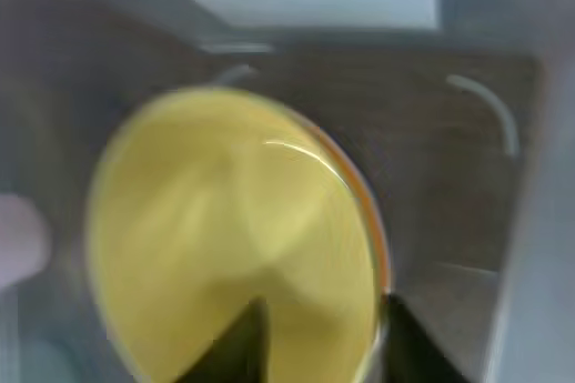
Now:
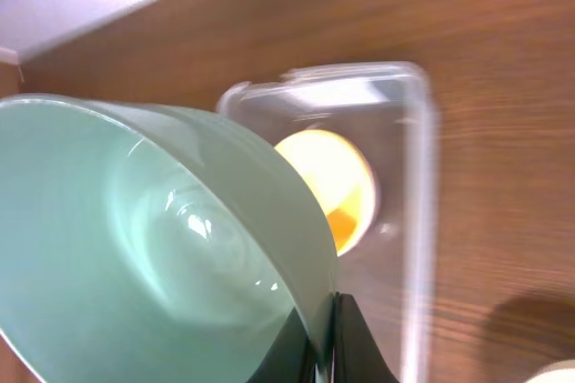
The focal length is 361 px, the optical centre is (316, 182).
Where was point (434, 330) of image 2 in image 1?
out of view
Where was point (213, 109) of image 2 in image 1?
[25, 11]
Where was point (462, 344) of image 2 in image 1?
out of view
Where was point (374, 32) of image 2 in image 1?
out of view
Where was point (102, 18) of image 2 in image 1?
out of view
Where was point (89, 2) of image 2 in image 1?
out of view
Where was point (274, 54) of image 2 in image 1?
out of view
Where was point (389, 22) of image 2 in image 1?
out of view
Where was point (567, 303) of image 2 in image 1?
out of view
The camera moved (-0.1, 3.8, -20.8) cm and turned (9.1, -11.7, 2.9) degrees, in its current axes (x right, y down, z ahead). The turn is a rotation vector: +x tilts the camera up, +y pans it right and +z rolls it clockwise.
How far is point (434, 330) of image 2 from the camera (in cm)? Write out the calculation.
Same point in image 1: out of view, so can't triangulate
Depth by eye: about 32.7 cm
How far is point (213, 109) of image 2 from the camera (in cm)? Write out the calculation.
Same point in image 1: (25, 11)
Lens distortion: small
Corrected for the turn = (25, 11) rotated by (-9.1, 11.7, -2.9) degrees = (136, 103)
Parallax in x = 136 - 213 = -77 px
Pixels from centre = 136 - 316 = -180 px
Depth = (focal length * move right - pixels from centre * move ahead) / parallax = (361 * (-0.1) - (-180) * (-20.8)) / (-77) = (-36.1 - 3744) / (-77) = -3780.1 / (-77) = 49.1 cm
